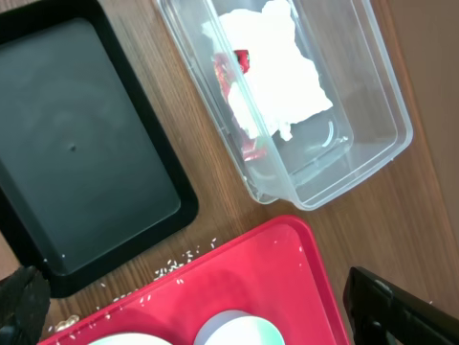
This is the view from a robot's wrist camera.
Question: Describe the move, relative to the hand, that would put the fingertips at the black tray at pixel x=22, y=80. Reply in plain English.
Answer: 18.5 cm to the left, 1.6 cm up and 26.7 cm forward.

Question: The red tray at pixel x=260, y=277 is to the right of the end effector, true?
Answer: Yes.

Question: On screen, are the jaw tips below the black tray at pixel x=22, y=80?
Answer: Yes.

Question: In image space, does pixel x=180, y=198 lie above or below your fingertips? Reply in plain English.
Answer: Pixel x=180, y=198 appears above the fingertips in the image.

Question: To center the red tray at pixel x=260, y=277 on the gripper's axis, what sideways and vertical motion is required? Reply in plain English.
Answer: Move 8.7 cm to the right and 24.0 cm down.

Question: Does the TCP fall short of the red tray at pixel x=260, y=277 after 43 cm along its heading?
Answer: No.

